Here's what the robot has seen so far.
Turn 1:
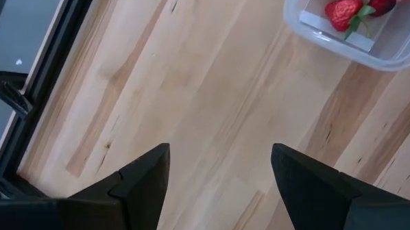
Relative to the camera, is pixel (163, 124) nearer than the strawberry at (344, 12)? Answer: No
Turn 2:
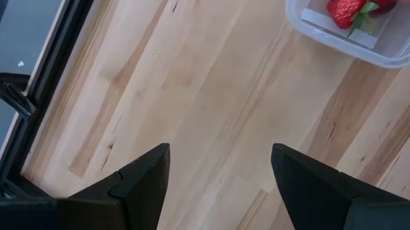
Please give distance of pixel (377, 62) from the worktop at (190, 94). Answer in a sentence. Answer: My estimate is 18.8 centimeters.
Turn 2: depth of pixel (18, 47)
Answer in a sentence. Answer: I'd estimate 131.2 centimeters.
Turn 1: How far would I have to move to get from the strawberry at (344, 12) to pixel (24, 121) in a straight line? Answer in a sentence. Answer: My estimate is 40.7 centimeters.
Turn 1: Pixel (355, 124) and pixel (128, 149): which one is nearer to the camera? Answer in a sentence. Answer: Pixel (355, 124) is in front.
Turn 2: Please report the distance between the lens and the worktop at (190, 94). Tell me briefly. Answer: Roughly 27.5 centimeters from the viewpoint.
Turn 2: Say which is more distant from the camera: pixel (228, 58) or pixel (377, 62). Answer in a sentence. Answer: Pixel (228, 58) sits farther back.
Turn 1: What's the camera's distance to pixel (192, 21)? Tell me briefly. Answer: Roughly 27.1 centimeters.
